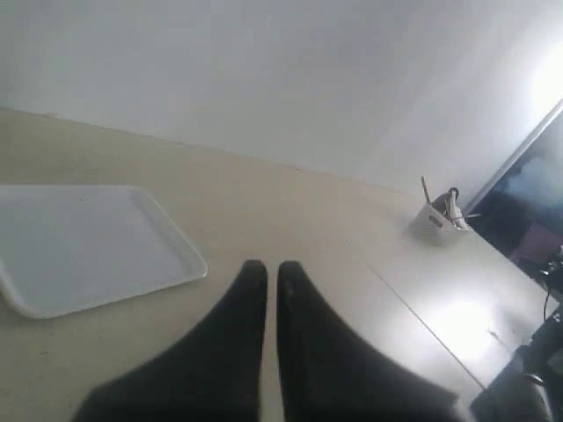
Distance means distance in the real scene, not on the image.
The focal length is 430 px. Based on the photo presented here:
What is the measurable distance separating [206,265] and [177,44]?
14.33 inches

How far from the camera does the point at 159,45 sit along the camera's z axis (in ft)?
2.222

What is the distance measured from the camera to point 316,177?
1.081m

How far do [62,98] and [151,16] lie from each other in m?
0.185

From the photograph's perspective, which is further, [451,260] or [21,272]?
[451,260]

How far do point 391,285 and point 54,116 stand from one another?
619 mm

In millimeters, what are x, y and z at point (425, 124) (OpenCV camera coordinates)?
(378, -175, 1131)

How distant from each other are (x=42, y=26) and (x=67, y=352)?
446mm

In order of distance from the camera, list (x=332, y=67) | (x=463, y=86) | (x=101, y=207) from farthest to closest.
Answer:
(x=463, y=86) > (x=332, y=67) > (x=101, y=207)

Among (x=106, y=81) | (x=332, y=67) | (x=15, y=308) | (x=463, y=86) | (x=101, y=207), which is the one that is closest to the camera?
(x=15, y=308)

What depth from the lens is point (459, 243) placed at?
120.8 cm

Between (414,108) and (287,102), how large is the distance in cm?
38.0

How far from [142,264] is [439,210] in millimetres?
906

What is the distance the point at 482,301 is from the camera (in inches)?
35.95

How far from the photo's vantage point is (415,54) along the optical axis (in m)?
0.967

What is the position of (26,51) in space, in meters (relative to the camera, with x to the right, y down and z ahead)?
(-0.347, -0.192, 0.599)

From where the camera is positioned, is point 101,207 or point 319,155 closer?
point 101,207

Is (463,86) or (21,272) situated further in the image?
(463,86)

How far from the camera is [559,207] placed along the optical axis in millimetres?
1728

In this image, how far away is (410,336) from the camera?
2.113 feet

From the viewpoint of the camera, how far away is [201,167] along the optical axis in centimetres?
79.5

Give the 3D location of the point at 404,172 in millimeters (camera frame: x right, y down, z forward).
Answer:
(352, -54, 1228)

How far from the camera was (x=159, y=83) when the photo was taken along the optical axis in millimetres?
720
